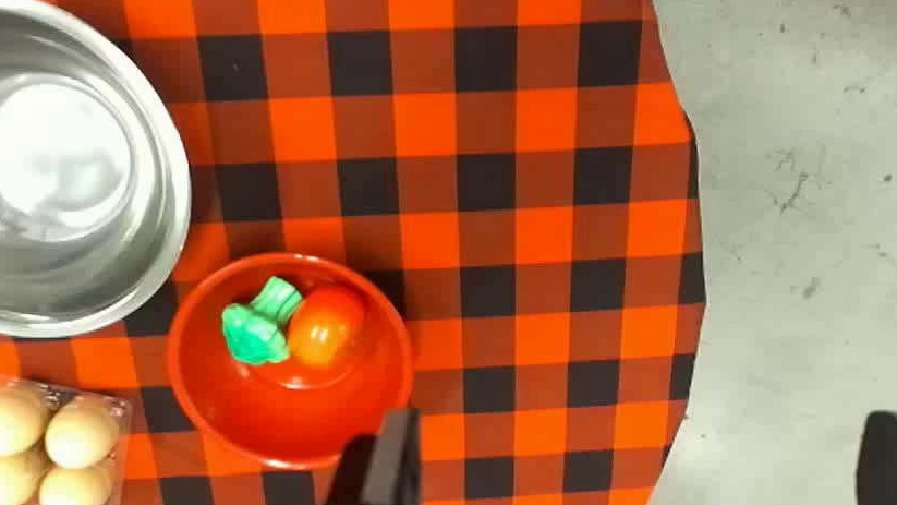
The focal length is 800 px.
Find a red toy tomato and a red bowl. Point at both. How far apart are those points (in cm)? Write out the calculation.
Red toy tomato: pixel (327, 321), depth ≈ 53.1 cm
Red bowl: pixel (283, 410), depth ≈ 60.3 cm
Gap across the image ≈ 8.0 cm
Depth gap = 60.3 - 53.1 = 7.2 cm
Total distance = √(gap across the image² + depth gap²) = √(8.0² + 7.2²) = 10.8 cm
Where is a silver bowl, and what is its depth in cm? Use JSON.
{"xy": [8, 165], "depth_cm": 50.7}
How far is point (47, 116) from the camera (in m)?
0.501
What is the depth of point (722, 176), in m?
1.178
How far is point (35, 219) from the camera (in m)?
0.519
